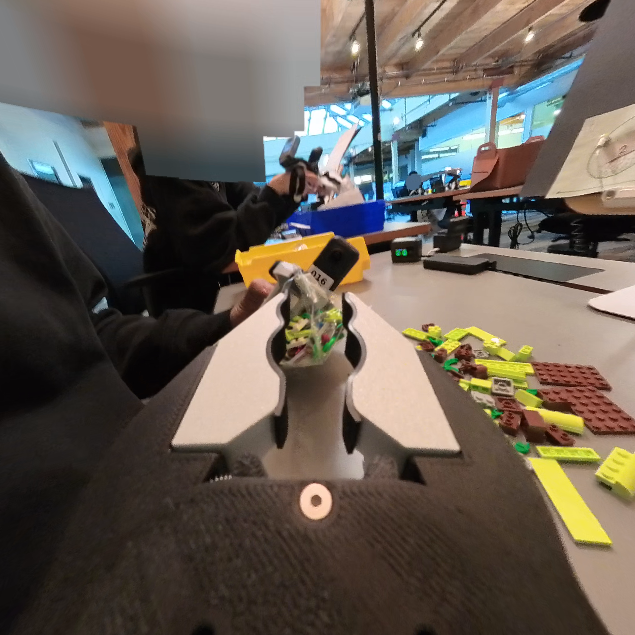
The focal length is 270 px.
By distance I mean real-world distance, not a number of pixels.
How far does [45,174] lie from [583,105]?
5.436 metres

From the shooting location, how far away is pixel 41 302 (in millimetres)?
223

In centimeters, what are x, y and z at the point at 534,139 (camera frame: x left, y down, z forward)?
(-164.3, -135.0, 201.6)

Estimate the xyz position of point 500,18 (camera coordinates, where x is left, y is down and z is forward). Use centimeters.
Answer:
(-318.8, -521.5, 463.9)

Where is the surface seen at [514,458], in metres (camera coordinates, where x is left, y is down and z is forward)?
(-0.045, 0.032, 0.061)

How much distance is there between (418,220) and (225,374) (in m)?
3.833

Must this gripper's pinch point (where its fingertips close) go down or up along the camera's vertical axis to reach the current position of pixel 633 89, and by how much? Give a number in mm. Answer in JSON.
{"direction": "up", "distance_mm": 252}

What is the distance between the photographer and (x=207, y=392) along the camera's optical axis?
0.250ft

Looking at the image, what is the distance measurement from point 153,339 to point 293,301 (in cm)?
23.3

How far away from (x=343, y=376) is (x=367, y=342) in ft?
0.696

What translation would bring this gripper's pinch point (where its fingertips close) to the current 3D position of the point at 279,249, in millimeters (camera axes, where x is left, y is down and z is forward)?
(106, -179, 601)

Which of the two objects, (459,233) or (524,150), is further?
(524,150)

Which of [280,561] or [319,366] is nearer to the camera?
[280,561]

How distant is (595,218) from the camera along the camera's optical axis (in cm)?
147.4

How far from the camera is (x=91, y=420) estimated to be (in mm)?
215

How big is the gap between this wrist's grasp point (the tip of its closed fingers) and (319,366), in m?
0.189

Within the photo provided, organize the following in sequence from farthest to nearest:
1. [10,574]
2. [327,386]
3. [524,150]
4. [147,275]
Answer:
[524,150]
[147,275]
[327,386]
[10,574]

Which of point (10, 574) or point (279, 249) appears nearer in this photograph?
point (10, 574)

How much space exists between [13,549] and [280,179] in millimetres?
774

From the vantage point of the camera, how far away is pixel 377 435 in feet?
0.221

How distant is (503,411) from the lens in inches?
8.55

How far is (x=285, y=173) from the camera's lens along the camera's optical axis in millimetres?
727

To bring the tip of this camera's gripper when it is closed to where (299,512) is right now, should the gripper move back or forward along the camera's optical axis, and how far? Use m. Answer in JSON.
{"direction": "back", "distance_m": 0.104}

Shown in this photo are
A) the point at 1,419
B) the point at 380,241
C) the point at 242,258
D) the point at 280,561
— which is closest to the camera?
the point at 280,561

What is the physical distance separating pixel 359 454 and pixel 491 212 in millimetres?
2727

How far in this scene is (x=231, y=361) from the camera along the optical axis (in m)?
0.087

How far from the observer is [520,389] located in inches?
9.04
